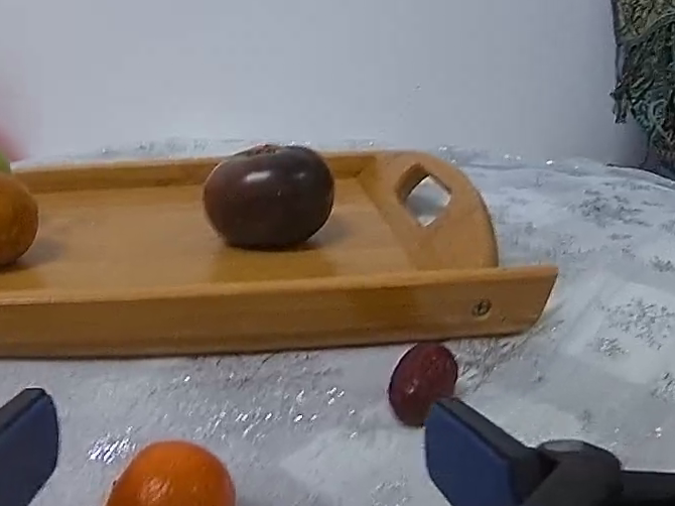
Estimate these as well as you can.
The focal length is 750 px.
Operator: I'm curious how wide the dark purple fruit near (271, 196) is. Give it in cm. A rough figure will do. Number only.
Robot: 7
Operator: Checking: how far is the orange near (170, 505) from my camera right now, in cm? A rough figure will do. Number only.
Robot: 17
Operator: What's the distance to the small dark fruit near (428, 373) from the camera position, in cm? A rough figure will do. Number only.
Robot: 24
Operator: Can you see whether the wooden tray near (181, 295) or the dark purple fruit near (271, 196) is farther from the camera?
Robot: dark purple fruit
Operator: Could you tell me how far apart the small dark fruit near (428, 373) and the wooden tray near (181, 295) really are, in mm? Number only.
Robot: 94
